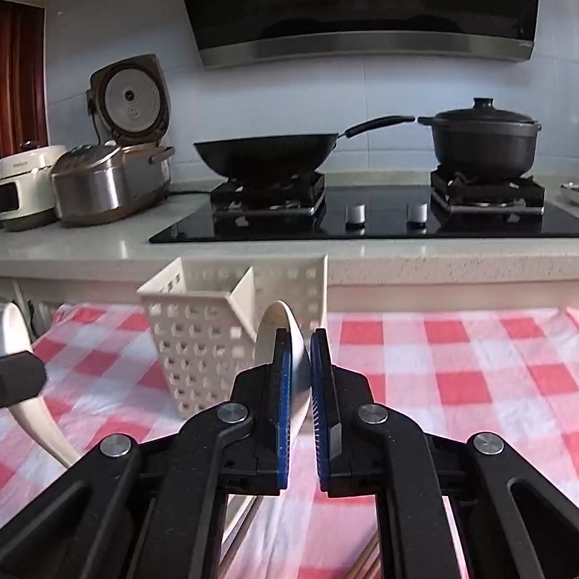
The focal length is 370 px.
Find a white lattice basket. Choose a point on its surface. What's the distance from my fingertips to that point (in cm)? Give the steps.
Where the fingertips would meet: pixel (299, 353), depth ≈ 12.9 cm
White lattice basket: pixel (205, 307), depth ≈ 28.3 cm
Ahead = object depth - fingertip depth = 28.3 - 12.9 = 15.4 cm
Right of the fingertips ≈ -7.2 cm
Down from the fingertips ≈ 0.8 cm
Distance = √(ahead² + right² + down²) = √(15.4² + (-7.2)² + 0.8²) = 17.0 cm
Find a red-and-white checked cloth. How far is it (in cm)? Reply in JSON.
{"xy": [533, 377], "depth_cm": 34.2}
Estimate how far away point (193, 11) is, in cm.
80.0
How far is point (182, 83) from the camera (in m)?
1.041
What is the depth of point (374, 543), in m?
0.199
